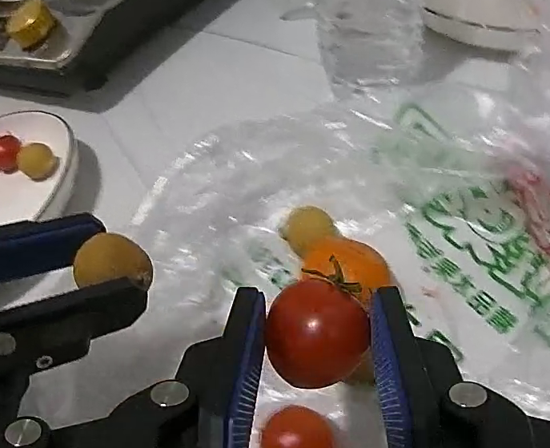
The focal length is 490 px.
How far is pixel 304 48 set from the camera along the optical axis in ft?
1.30

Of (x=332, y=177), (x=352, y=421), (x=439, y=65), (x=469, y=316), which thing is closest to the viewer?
(x=352, y=421)

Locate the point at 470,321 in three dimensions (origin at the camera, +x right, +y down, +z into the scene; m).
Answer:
(0.086, 0.045, 0.206)

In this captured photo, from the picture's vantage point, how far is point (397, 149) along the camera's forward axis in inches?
9.80

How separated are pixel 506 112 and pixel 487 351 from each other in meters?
0.11

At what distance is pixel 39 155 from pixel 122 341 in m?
0.16

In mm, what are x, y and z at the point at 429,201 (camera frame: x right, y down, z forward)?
(79, -11, 246)

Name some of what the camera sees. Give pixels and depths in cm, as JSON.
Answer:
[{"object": "red tomato", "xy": [315, 334], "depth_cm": 11.4}]

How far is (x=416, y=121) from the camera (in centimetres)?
24.6

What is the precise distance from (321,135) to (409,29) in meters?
0.10

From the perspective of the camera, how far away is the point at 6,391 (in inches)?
4.04

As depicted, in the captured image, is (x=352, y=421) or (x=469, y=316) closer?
(x=352, y=421)

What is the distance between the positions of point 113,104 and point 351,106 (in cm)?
22.3

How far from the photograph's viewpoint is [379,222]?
0.25 m

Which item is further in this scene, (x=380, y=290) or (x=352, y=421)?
(x=352, y=421)

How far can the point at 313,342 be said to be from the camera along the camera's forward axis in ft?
0.37

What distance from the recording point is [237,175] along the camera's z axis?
0.25 meters

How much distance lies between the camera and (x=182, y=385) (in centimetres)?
8.5
